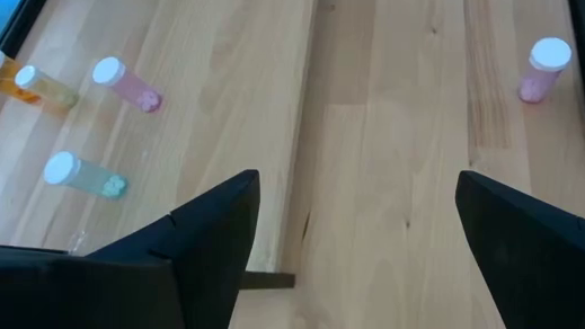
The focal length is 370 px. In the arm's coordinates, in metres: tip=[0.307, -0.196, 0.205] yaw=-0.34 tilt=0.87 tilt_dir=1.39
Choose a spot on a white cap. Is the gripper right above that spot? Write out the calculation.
White cap: pixel (551, 53)
Spot straight below the gripper: (386, 279)
Offset right in the picture ≈ 0.137 m
Offset up in the picture ≈ 0.146 m
Picture right, in the arm's axes = (cos(yaw), sin(yaw)) = (cos(-0.34), sin(-0.34)) = (0.943, -0.333)
Picture up, in the arm's axes = (-sin(yaw), cos(yaw)) = (0.333, 0.943)
Move = offset right × picture right + offset up × picture up = 0.137 × (0.943, -0.333) + 0.146 × (0.333, 0.943) = (0.178, 0.092) m
New position = tip + move = (0.307, -0.196) + (0.178, 0.092) = (0.485, -0.104) m
Length of the move = √(0.178² + 0.092²) = 0.200 m
Lined up (within 0.02 m)? 0.200 ≥ 0.02, so no
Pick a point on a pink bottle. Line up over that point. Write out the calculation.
Pink bottle: pixel (111, 74)
Spot straight below the gripper: (386, 279)
Offset right in the picture ≈ -0.218 m
Offset up in the picture ≈ 0.155 m
Picture right, in the arm's axes = (cos(yaw), sin(yaw)) = (cos(-0.34), sin(-0.34)) = (0.943, -0.333)
Picture up, in the arm's axes = (-sin(yaw), cos(yaw)) = (0.333, 0.943)
Move = offset right × picture right + offset up × picture up = -0.218 × (0.943, -0.333) + 0.155 × (0.333, 0.943) = (-0.154, 0.219) m
New position = tip + move = (0.307, -0.196) + (-0.154, 0.219) = (0.153, 0.023) m
Length of the move = √((-0.154)² + 0.219²) = 0.268 m
Lined up already (within 0.02 m)? 0.268 ≥ 0.02, so no
